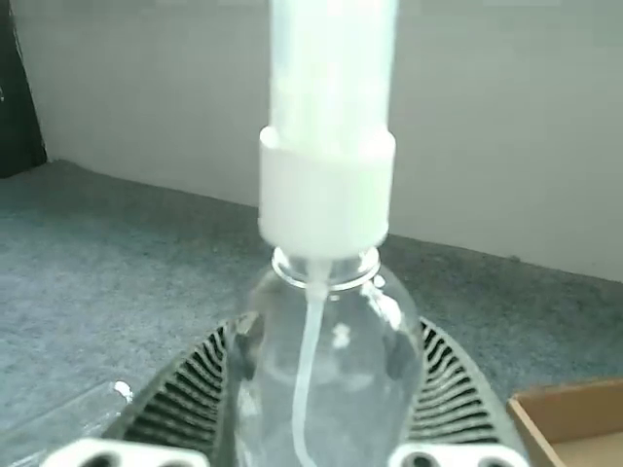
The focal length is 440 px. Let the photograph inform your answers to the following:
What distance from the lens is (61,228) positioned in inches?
19.56

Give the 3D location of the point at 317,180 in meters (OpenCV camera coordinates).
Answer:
(-0.001, -0.009, 0.075)

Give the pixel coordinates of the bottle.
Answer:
[326,351]

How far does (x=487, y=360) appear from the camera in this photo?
0.319m

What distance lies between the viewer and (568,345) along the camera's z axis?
0.333 metres

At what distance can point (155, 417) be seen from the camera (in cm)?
7.9

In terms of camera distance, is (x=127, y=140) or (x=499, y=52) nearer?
(x=499, y=52)

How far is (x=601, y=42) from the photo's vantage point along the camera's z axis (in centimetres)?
34.8

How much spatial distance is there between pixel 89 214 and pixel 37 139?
0.768 ft

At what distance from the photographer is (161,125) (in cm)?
56.8

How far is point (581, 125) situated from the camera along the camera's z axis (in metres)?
0.377

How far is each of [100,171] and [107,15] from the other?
222 millimetres

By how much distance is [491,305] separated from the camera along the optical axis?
1.238ft

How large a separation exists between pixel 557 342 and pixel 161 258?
1.183 feet

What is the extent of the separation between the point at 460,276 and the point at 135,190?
0.437 m

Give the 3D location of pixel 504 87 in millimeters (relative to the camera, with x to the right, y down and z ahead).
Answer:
(161, -130, 390)

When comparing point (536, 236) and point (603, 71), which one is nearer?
point (603, 71)
